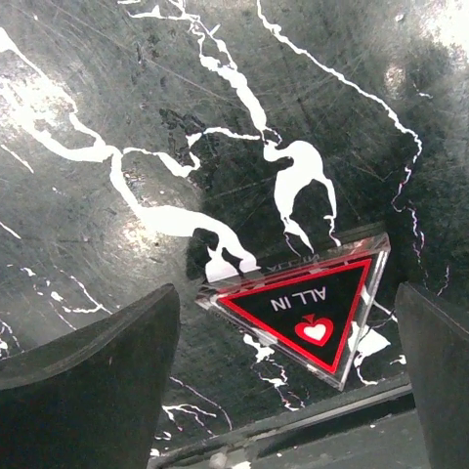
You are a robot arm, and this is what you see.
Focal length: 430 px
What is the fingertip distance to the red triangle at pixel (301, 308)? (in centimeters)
0.8cm.
